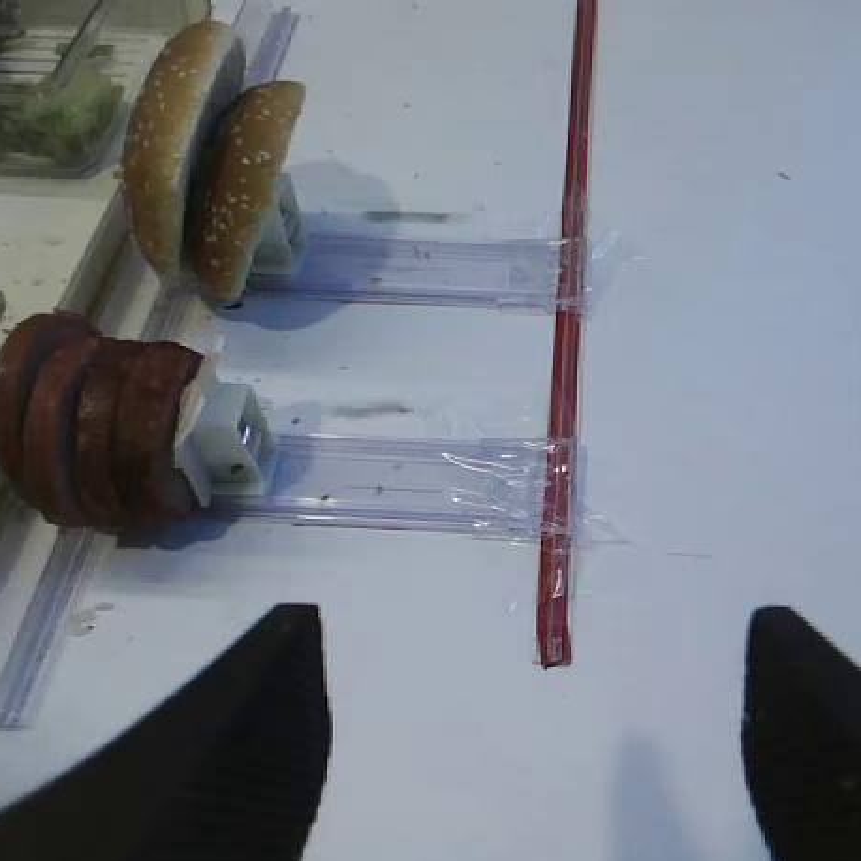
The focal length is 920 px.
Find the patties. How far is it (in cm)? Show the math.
Pixel: (91, 423)
Edges: (84, 529), (100, 332)
Size in pixels = sqrt((100 - 84)**2 + (529 - 332)**2) = 198 px
Actual size ~ 6.4 cm
Distance from the camera = focal length * actual size / size in pixels = 920 * 6.4 / 198 = 29.7 cm
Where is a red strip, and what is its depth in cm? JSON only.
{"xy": [568, 360], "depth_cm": 37.1}
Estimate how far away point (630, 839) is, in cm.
26.5
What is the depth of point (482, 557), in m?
0.318
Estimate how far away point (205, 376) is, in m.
0.299
